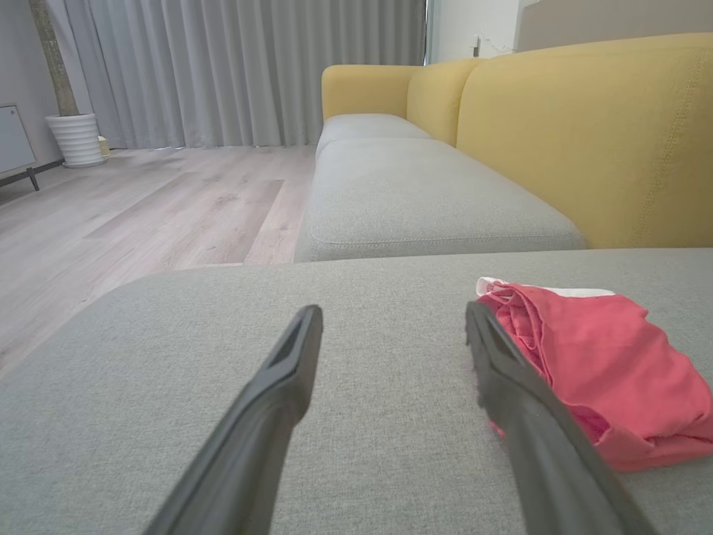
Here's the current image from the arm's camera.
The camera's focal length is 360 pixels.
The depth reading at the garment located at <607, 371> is 21.4 centimetres.
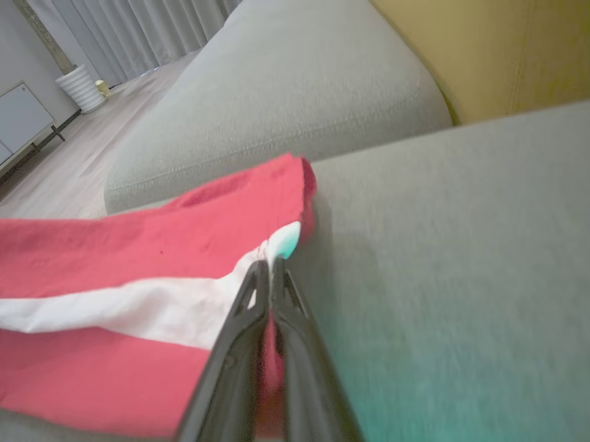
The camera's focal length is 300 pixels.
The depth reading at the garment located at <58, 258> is 17.9 centimetres.
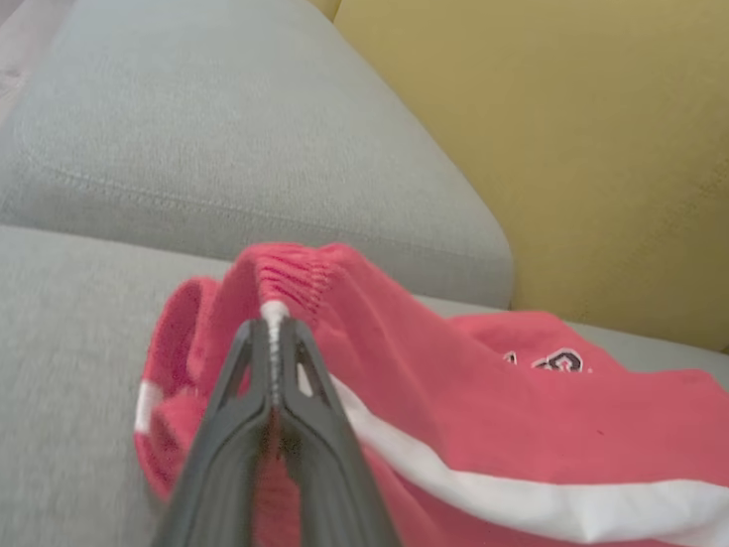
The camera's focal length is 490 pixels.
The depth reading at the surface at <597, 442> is 23.5 centimetres.
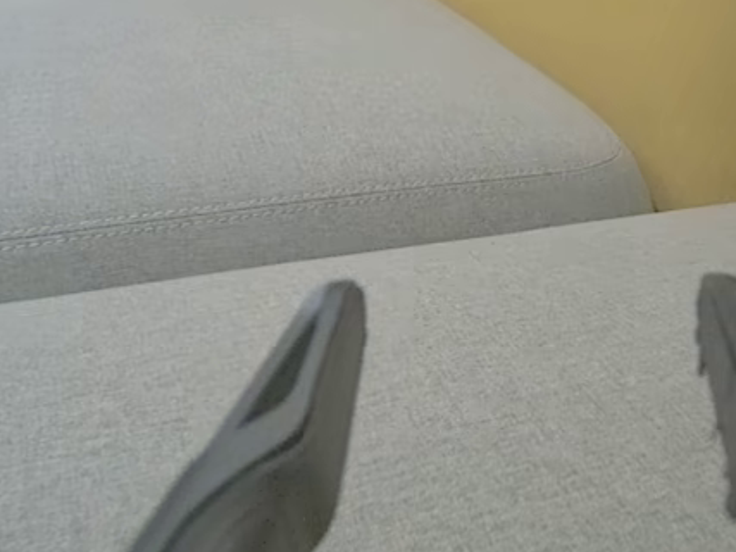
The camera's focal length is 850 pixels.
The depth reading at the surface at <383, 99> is 61.3 centimetres.
